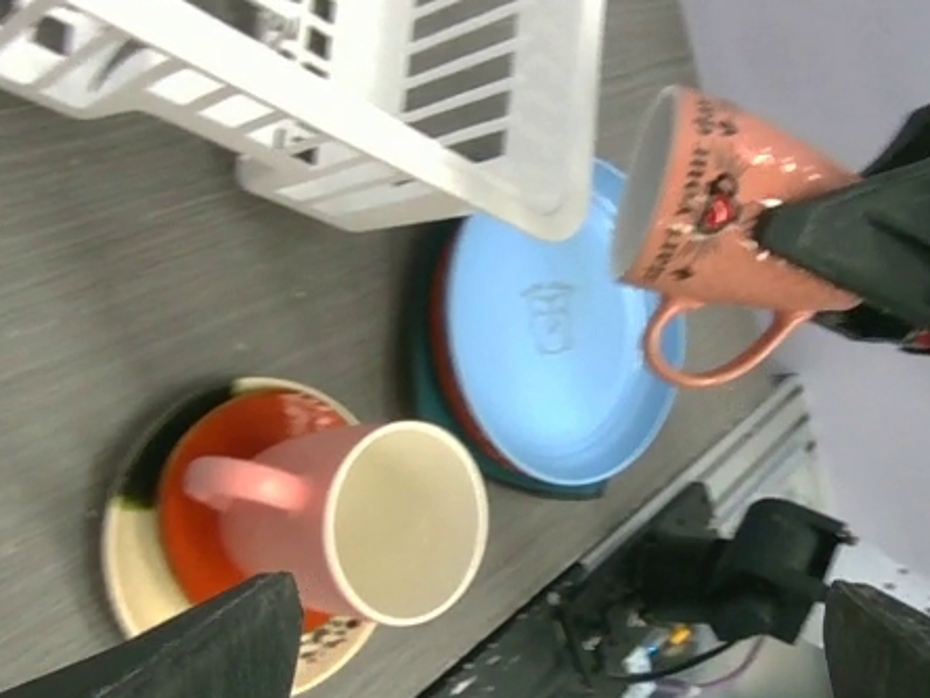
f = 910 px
> Going to the pink mug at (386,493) and then back again, does the gripper move rightward first, in the camera's view?
no
> Turning the camera which way, right or left, would succeed in moving the red saucer at (269,416) toward the centre of the frame?
left
